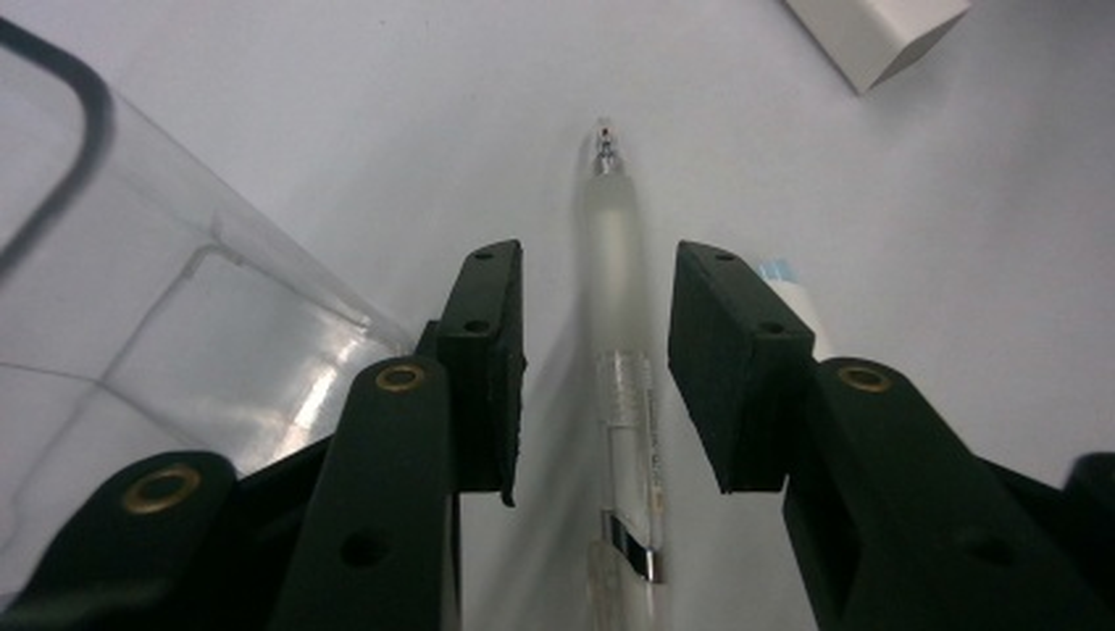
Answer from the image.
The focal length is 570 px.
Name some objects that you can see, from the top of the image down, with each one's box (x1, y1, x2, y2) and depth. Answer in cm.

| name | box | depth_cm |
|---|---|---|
| clear plastic container | [0, 21, 408, 607] | 12.6 |
| clear plastic pen | [584, 126, 665, 631] | 10.4 |

